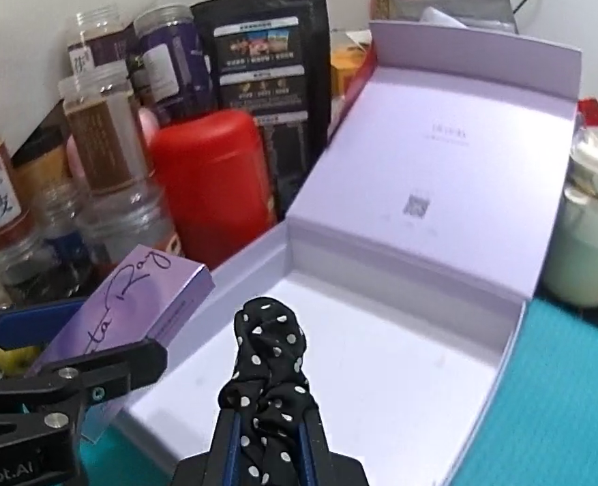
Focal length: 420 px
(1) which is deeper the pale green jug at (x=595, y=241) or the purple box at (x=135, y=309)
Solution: pale green jug
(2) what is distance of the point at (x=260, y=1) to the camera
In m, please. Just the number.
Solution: 0.387
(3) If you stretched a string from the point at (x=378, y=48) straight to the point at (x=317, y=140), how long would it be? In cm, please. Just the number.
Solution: 13.2
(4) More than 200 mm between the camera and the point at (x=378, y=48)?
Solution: Yes
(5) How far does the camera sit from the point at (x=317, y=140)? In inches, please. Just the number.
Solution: 17.4
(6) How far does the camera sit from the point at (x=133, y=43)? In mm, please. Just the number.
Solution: 364
